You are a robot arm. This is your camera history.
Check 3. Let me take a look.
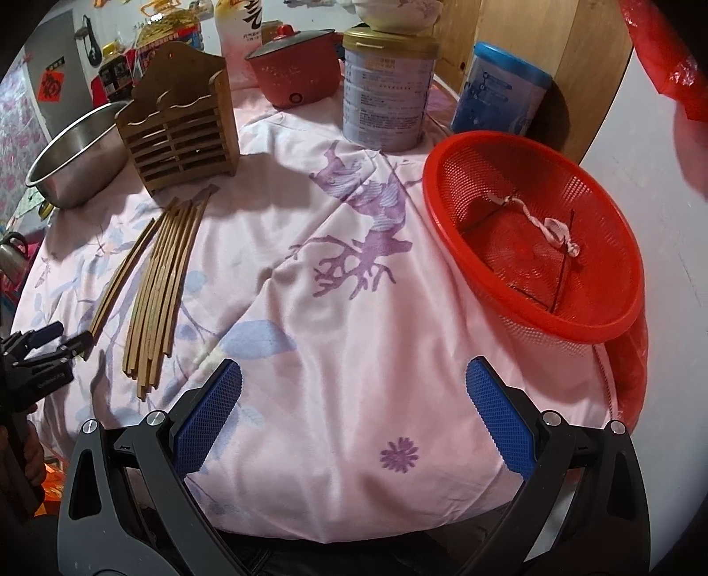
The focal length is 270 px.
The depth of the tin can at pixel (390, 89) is 0.276 m.
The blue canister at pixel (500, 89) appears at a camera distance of 0.269 m.
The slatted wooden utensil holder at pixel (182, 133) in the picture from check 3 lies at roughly 0.244 m from the camera.
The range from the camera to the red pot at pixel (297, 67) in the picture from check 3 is 0.338 m.
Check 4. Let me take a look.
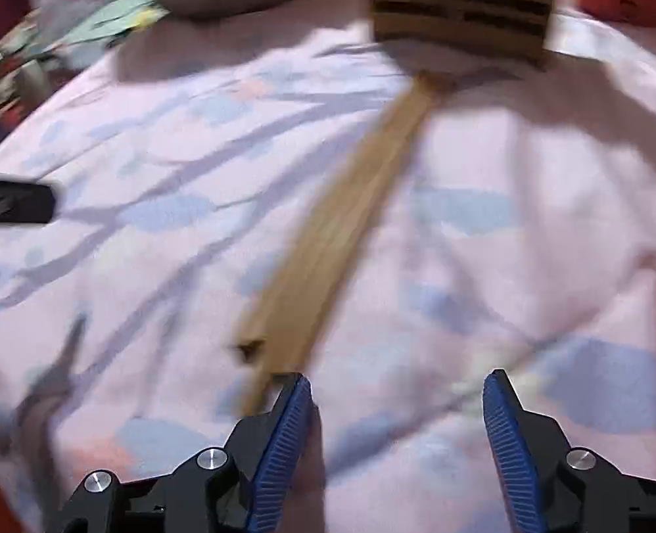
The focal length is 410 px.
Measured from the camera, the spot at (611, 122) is 0.194 m away.
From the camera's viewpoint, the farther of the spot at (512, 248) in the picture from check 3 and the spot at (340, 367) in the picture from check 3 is the spot at (512, 248) in the picture from check 3.
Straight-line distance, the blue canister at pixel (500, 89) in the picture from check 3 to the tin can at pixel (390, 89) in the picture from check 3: 0.164 m.
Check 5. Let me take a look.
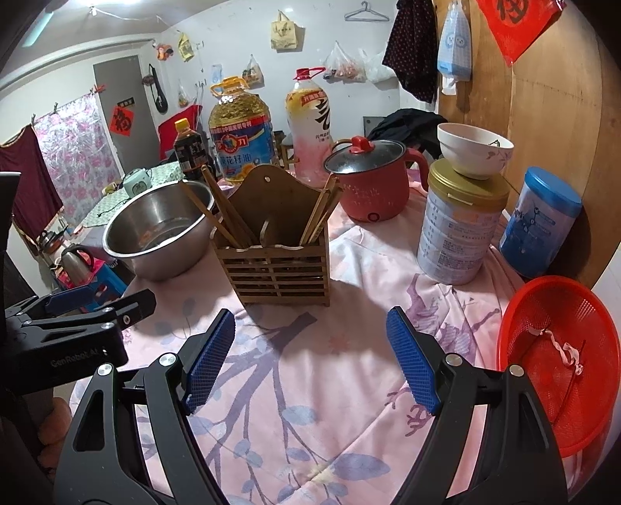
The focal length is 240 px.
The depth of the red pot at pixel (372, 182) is 0.403 m.
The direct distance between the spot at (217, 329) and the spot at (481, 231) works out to 0.334 m.
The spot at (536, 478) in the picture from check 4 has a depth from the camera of 0.065 m.
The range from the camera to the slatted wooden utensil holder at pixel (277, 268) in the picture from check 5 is 0.309 m.
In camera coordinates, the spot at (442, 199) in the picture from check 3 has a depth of 0.215 m.
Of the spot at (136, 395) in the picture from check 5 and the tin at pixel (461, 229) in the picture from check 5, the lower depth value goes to the spot at (136, 395) in the picture from check 5.
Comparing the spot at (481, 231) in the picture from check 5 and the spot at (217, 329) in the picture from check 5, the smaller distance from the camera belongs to the spot at (217, 329) in the picture from check 5.
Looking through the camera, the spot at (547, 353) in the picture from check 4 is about 0.121 m away.
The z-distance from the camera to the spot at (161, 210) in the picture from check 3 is 0.285 m.
